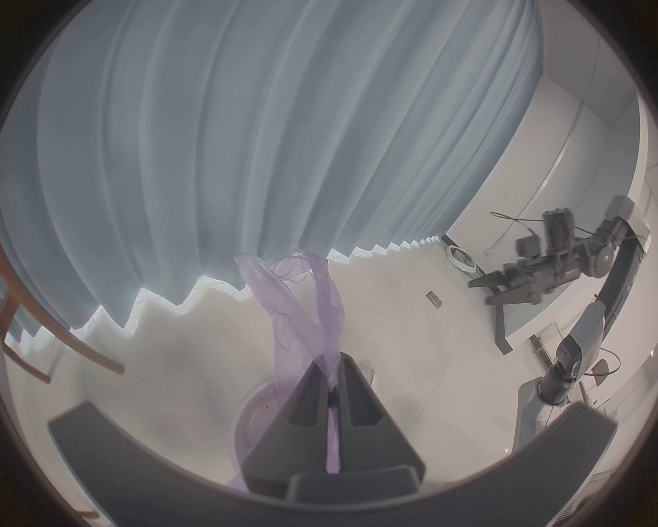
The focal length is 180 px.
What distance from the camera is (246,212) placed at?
37.6 cm

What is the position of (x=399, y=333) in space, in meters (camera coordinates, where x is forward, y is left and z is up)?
(0.723, -0.309, -0.307)

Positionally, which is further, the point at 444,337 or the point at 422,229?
the point at 422,229

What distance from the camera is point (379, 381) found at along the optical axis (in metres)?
0.535

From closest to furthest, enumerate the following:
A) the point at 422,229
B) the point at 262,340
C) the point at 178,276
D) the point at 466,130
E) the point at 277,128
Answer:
the point at 277,128, the point at 178,276, the point at 262,340, the point at 466,130, the point at 422,229

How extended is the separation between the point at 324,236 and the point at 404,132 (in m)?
0.495

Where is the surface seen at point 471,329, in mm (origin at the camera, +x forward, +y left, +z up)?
(958, -963, -446)

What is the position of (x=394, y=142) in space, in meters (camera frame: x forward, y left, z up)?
(0.547, -0.239, 0.442)

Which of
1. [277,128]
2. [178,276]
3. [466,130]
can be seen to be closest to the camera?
[277,128]

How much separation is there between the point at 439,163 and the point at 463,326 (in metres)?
0.992

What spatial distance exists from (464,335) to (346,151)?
1179mm

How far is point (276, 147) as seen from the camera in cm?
35.9

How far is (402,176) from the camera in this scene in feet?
2.276

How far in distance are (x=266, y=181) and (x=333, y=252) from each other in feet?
1.866

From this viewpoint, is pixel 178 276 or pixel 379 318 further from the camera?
pixel 379 318

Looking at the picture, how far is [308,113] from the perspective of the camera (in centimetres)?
31.4

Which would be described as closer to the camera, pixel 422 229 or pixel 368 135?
pixel 368 135

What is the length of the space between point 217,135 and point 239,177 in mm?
96

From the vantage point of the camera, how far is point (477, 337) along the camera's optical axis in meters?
0.923

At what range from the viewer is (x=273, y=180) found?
1.374 feet

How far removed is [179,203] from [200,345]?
15.03 inches

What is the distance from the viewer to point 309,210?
19.94 inches

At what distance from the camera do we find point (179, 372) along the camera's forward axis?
13.24 inches
